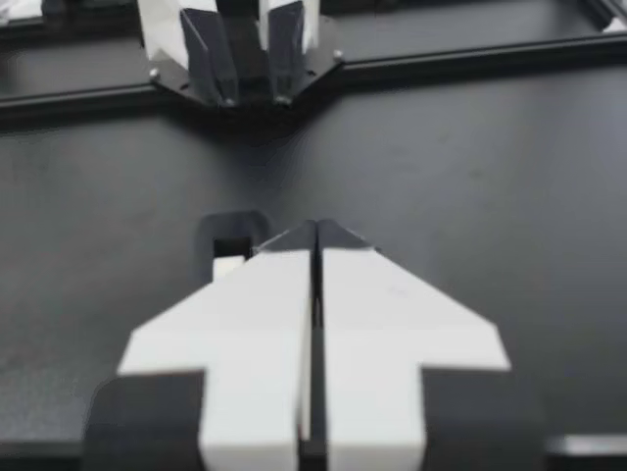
Camera distance of the surface at (602,326)?
Answer:
Close to 0.445 m.
Say how far the surface at (260,117) is from the surface at (128,334).
Answer:
Straight line: 0.283 m.
how far away is the surface at (260,117) from the camera in this shot
Answer:
It's roughly 0.644 m from the lens.
Depth comparison between the surface at (68,378) and the surface at (376,124): which is farther?
Answer:
Probably the surface at (376,124).
Work out how far the surface at (225,124) is from the camera's viewpoint.
Answer:
Looks like 0.638 m.
